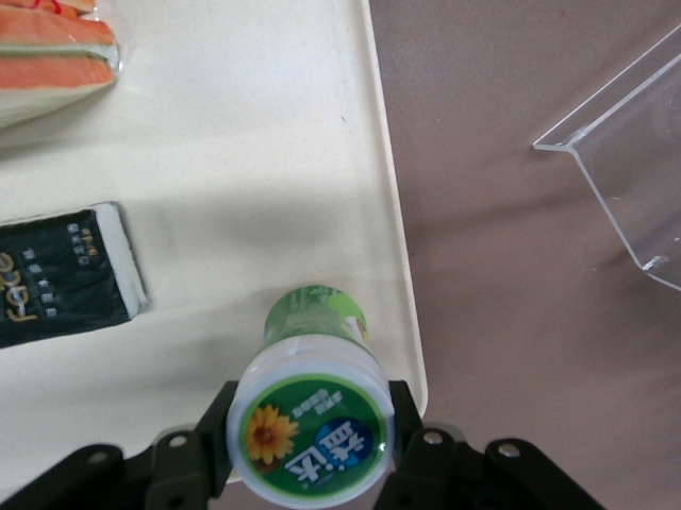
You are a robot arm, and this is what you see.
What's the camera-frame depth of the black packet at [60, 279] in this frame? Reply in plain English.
Measured from the camera, the black packet at [60, 279] is 0.175 m away.

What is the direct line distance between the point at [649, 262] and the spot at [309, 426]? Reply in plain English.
Measured point to point, the point at [649, 262] and the spot at [309, 426] are 0.214 m apart.

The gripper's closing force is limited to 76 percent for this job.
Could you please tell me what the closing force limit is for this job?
The closing force limit is 76 percent.

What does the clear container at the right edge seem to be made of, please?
Clear plastic or acrylic.

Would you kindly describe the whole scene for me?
A black gripper is at the bottom of the view, around a white and green container with a round printed lid. A white tray holds a dark packet and a wrapped orange and white item on the left. A clear, open container sits on the brownish surface to the right.

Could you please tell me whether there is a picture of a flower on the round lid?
Yes, there is a yellow-orange flower on the round lid.

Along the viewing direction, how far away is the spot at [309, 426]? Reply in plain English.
The distance from the camera to the spot at [309, 426] is 0.127 m.

